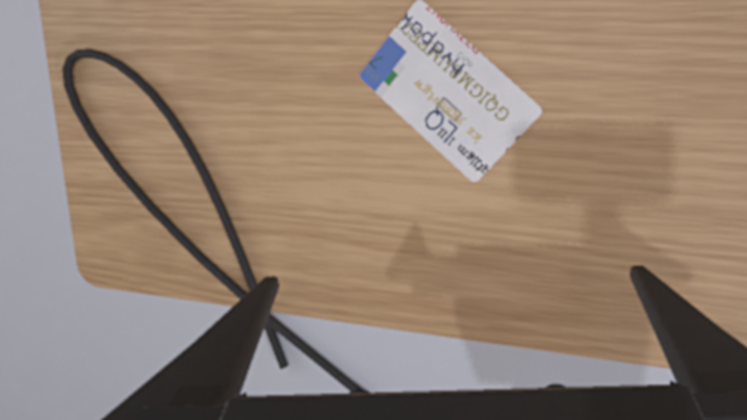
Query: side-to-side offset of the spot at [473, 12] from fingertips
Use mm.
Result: Close to 13 mm to the right.
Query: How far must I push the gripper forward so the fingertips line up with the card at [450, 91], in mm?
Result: Around 154 mm to go.
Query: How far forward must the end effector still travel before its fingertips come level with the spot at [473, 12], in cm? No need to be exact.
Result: I'd say 16 cm.
